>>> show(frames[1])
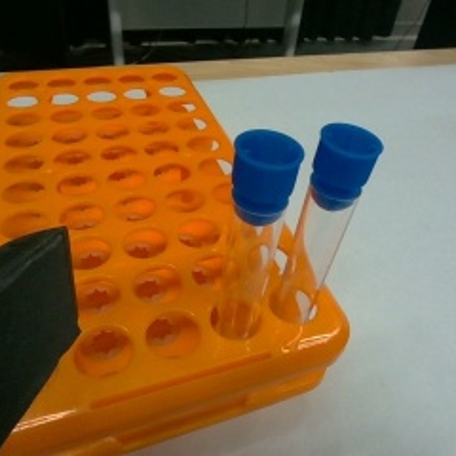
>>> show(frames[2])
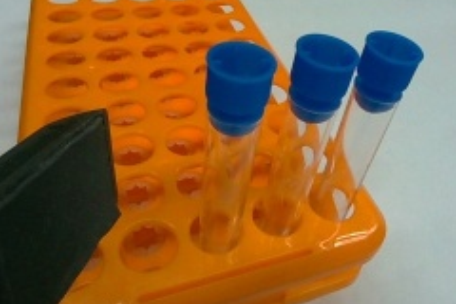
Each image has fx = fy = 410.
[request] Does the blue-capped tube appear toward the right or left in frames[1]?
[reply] Right
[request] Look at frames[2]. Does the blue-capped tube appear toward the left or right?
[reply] Right
